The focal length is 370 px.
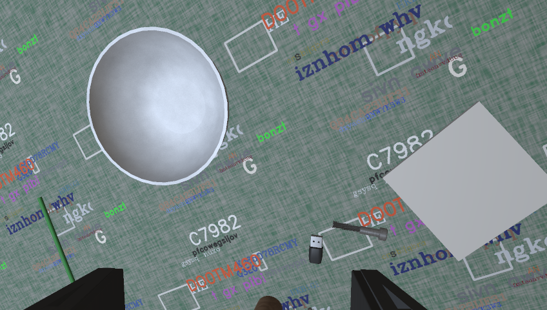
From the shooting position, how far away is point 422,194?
1.148 ft

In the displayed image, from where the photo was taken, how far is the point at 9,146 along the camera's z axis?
46.7 centimetres

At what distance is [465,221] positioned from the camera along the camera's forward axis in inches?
13.58

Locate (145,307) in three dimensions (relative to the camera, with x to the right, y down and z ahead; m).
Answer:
(-0.160, 0.190, 0.461)

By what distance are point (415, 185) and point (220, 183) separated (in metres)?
0.201

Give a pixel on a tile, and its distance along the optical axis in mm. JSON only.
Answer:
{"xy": [469, 182], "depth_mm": 338}

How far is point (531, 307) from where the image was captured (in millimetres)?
350

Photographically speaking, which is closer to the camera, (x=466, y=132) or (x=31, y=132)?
(x=466, y=132)

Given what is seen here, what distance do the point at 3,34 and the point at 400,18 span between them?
450mm

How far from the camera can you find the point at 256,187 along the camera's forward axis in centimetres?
39.6

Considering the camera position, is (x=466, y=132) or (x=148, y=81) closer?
(x=466, y=132)

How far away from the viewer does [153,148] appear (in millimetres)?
398

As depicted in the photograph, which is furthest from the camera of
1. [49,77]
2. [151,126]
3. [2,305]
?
[2,305]

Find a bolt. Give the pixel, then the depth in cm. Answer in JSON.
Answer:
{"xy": [363, 230], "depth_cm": 36.6}

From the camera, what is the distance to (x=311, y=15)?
1.149ft

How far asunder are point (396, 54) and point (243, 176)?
195 millimetres

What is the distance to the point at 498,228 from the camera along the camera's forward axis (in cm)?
33.9

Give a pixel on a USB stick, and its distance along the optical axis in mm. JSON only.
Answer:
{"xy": [315, 249], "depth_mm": 382}

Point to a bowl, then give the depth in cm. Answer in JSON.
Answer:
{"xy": [157, 106], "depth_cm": 40.2}

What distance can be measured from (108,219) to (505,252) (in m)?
0.433

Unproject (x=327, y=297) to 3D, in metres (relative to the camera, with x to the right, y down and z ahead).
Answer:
(0.058, 0.154, 0.399)
